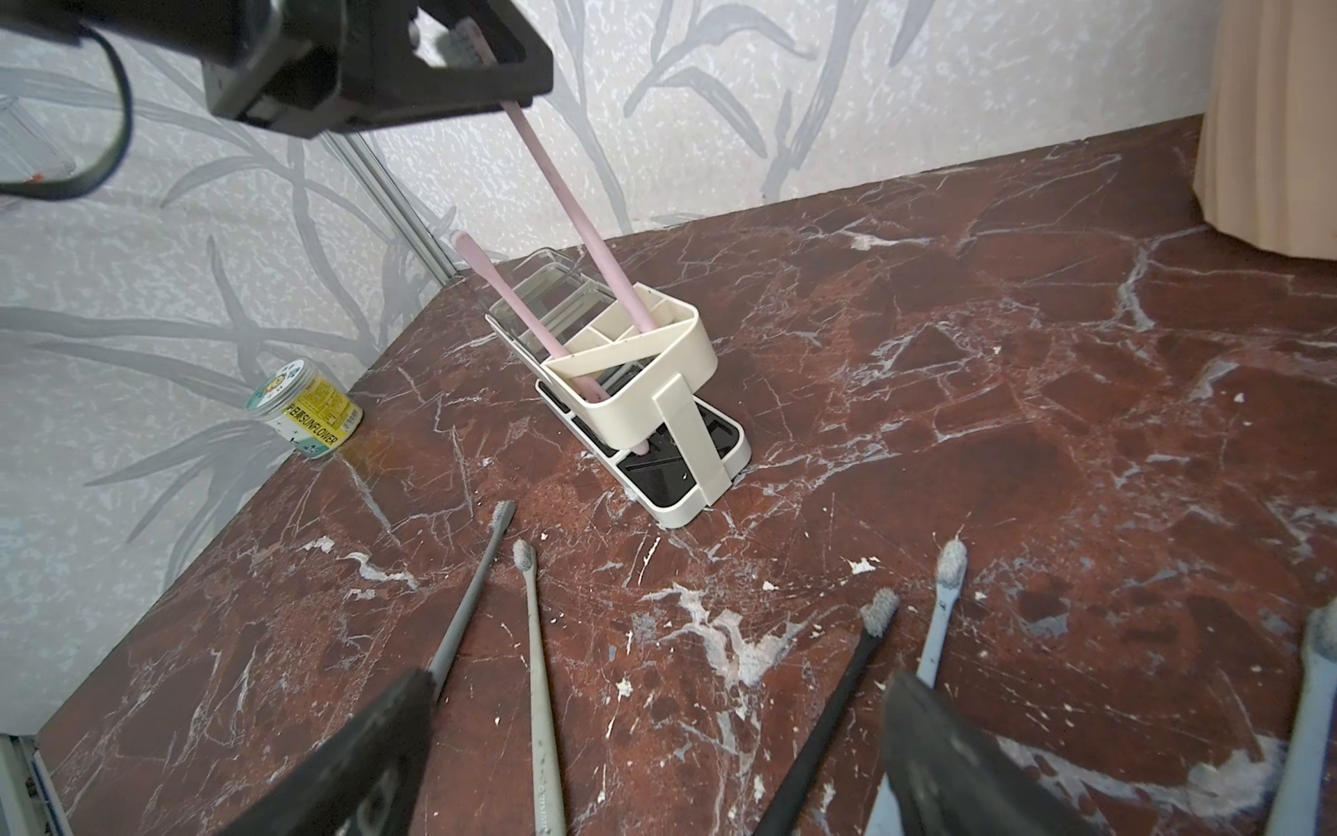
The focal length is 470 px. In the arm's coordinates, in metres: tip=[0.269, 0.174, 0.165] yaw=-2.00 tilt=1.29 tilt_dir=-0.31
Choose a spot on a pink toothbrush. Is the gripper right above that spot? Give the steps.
Pink toothbrush: pixel (480, 259)
Spot straight below the gripper: (801, 820)
Offset right in the picture: about -0.085 m
Offset up in the picture: about 0.190 m
Picture right, in the arm's axes = (cos(yaw), sin(yaw)) = (cos(-2.00), sin(-2.00)) = (-0.416, -0.909)
Picture up, in the arm's axes = (-sin(yaw), cos(yaw)) = (0.909, -0.416)
Move = offset right * picture right + offset up * picture up = -0.085 * (-0.416, -0.909) + 0.190 * (0.909, -0.416) = (0.208, -0.002) m
Goal = tip + move = (0.269, 0.174) + (0.208, -0.002) = (0.477, 0.172) m
Distance to move = sqrt(0.208^2 + (-0.002)^2) = 0.208 m
Lined up (within 0.02 m)? 0.208 >= 0.02, so no
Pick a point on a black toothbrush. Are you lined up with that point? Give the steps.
Black toothbrush: pixel (787, 805)
Spot straight below the gripper: (801, 820)
Offset right in the picture: about -0.004 m
Offset up in the picture: about 0.005 m
Picture right, in the arm's axes = (cos(yaw), sin(yaw)) = (cos(-2.00), sin(-2.00)) = (-0.416, -0.909)
Picture up, in the arm's axes = (-sin(yaw), cos(yaw)) = (0.909, -0.416)
Move = offset right * picture right + offset up * picture up = -0.004 * (-0.416, -0.909) + 0.005 * (0.909, -0.416) = (0.006, 0.002) m
Goal = tip + move = (0.269, 0.174) + (0.006, 0.002) = (0.275, 0.176) m
Distance to move = sqrt(0.006^2 + 0.002^2) = 0.006 m
Lined up (within 0.02 m)? 0.006 < 0.02, so yes
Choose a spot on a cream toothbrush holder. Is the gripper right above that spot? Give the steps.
Cream toothbrush holder: pixel (652, 370)
Spot straight below the gripper: (801, 820)
Offset right in the picture: about -0.021 m
Offset up in the picture: about 0.158 m
Picture right, in the arm's axes = (cos(yaw), sin(yaw)) = (cos(-2.00), sin(-2.00)) = (-0.416, -0.909)
Picture up, in the arm's axes = (-sin(yaw), cos(yaw)) = (0.909, -0.416)
Move = offset right * picture right + offset up * picture up = -0.021 * (-0.416, -0.909) + 0.158 * (0.909, -0.416) = (0.152, -0.047) m
Goal = tip + move = (0.269, 0.174) + (0.152, -0.047) = (0.421, 0.127) m
Distance to move = sqrt(0.152^2 + (-0.047)^2) = 0.159 m
Lined up (within 0.02 m)? 0.159 >= 0.02, so no
